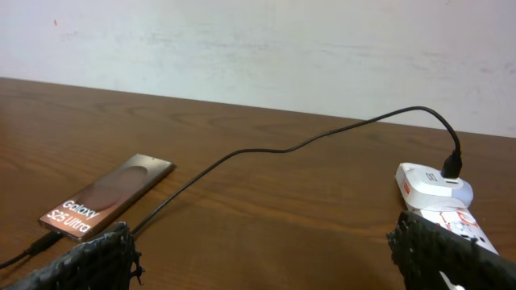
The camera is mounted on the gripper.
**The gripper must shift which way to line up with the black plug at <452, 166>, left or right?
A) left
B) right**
B

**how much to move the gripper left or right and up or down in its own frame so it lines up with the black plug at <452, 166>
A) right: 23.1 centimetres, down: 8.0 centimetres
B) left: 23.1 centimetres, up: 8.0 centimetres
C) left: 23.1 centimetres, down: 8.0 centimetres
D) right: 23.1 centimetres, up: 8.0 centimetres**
A

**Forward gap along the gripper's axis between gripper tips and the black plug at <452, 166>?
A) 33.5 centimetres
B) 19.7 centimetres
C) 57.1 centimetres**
B

